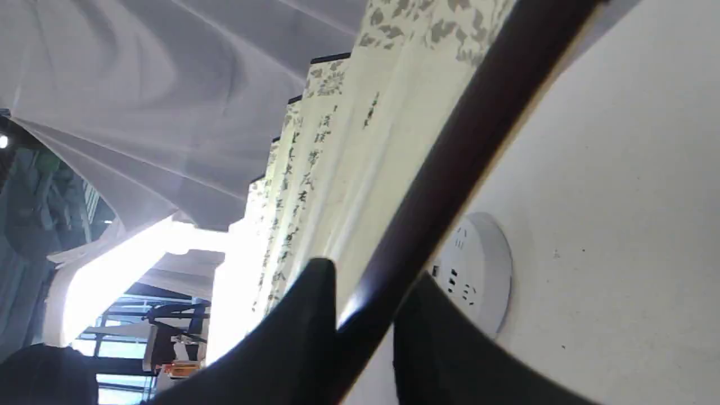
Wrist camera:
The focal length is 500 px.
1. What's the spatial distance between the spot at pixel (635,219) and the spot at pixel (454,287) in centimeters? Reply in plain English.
Best guess: 21.9 centimeters.
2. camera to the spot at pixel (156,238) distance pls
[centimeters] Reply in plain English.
It's about 44.9 centimeters away.
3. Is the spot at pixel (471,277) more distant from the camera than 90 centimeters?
no
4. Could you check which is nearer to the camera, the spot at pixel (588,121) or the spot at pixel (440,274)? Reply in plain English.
The spot at pixel (588,121) sits closer.
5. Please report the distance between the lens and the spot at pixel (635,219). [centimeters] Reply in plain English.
Approximately 37.9 centimeters.
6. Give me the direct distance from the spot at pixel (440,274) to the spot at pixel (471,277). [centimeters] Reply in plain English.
I'd say 6.8 centimeters.
